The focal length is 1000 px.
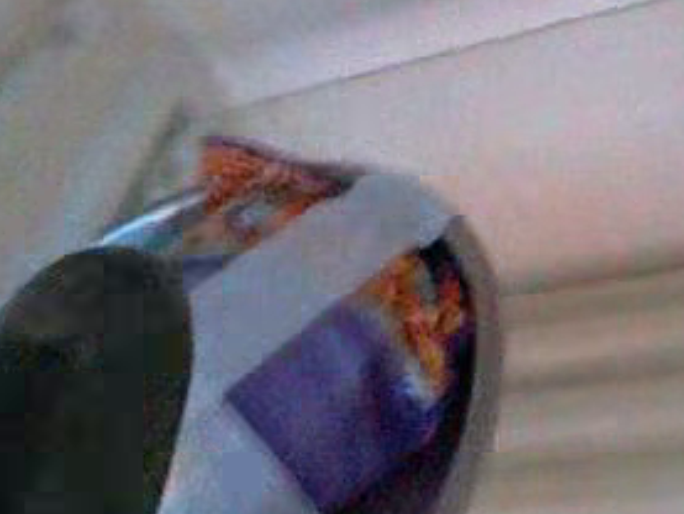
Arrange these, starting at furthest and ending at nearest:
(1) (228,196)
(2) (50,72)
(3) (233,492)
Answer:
(2) (50,72) > (1) (228,196) > (3) (233,492)

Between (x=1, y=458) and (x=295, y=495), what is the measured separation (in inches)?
3.84

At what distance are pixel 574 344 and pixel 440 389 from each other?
22.2 centimetres

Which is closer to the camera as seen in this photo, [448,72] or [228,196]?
[228,196]

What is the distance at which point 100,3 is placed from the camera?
0.317m

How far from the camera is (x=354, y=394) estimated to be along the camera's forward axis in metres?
0.170

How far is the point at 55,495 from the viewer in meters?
0.071

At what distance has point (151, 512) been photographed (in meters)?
0.090

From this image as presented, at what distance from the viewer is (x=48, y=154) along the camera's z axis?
290 millimetres

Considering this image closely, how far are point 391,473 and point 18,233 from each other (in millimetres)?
155

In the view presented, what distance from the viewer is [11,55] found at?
28.5cm

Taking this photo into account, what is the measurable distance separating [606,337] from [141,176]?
0.592 feet

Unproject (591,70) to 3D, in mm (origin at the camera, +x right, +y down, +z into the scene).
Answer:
(78, -59, 306)

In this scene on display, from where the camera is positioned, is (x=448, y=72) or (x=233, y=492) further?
(x=448, y=72)

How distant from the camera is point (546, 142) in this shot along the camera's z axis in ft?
1.098

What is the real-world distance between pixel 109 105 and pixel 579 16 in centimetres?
14.6

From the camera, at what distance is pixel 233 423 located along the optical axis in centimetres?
16.8

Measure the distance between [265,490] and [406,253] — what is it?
0.050 metres

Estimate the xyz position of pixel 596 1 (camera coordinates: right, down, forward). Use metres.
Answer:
(0.075, -0.076, 0.288)

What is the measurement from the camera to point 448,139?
0.347 m

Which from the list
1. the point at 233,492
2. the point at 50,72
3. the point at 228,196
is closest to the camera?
the point at 233,492

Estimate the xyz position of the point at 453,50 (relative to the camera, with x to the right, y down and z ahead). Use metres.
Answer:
(0.036, -0.067, 0.318)

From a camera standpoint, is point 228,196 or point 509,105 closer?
point 228,196
